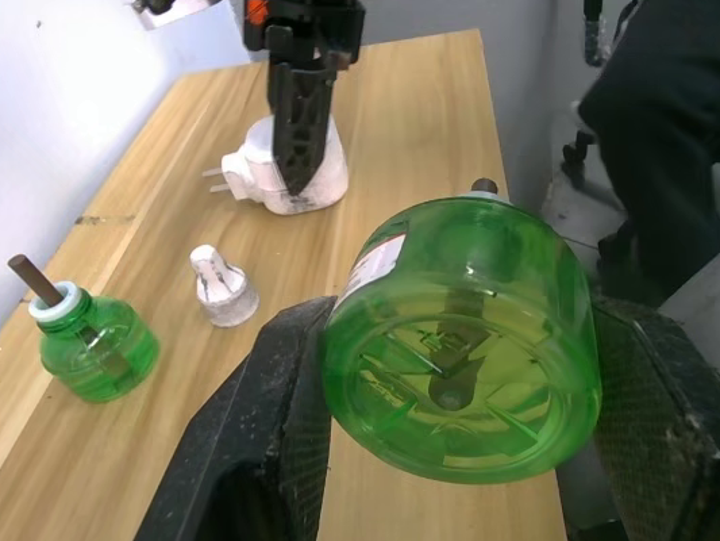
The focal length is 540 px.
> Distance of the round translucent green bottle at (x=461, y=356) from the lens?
about 8 cm
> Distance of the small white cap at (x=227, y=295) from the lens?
about 26 cm
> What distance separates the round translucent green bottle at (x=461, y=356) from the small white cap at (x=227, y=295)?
about 21 cm
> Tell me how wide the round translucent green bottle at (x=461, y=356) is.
about 4 cm
